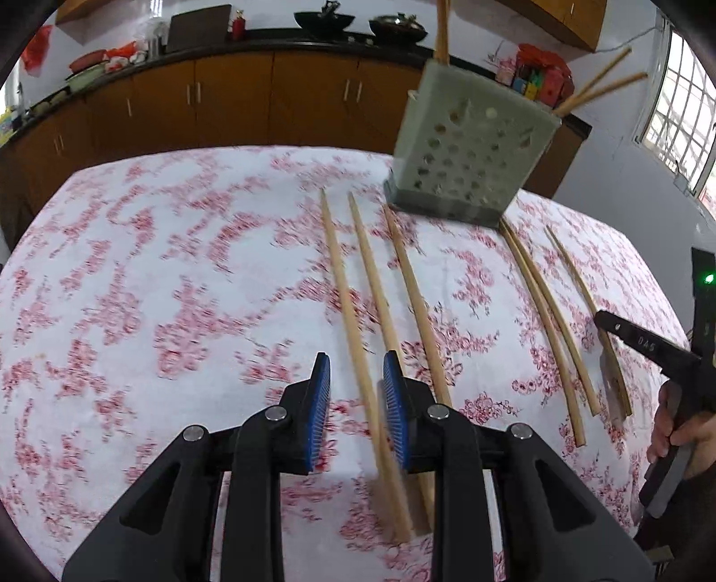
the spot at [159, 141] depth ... 39.3 in
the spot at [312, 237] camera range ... 8.1 in
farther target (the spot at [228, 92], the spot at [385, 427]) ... the spot at [228, 92]
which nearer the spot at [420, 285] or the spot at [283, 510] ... the spot at [283, 510]
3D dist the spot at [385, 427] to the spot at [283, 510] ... 2.6 in
